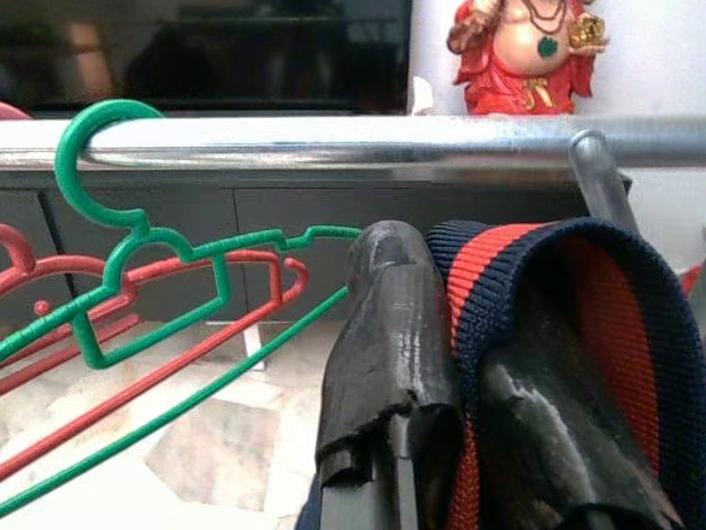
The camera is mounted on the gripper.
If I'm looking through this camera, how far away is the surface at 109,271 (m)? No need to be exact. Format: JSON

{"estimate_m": 0.20}

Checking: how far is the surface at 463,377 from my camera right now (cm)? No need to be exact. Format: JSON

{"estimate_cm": 6}

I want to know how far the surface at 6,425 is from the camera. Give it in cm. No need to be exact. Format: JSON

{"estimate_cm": 107}

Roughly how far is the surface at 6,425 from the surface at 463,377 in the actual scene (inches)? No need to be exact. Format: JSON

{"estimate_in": 52}

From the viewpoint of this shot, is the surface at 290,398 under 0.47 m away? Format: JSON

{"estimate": false}

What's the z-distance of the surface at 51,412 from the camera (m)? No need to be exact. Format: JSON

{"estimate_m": 1.11}

